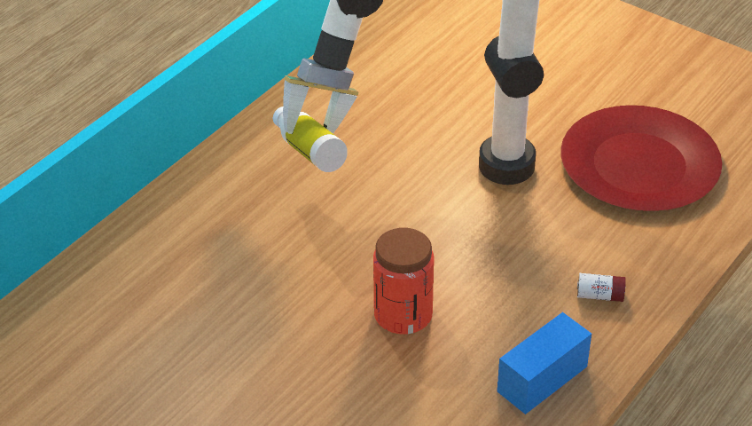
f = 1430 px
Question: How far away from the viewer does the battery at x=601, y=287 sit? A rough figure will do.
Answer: 1.9 meters

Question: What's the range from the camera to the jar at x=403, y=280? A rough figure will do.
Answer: 1.8 meters

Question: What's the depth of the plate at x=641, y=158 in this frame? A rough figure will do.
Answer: 2.1 meters

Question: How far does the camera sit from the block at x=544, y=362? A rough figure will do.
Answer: 1.8 meters

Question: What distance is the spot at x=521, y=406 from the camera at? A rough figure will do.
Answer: 1.8 meters

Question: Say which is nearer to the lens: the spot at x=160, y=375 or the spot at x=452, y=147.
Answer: The spot at x=160, y=375

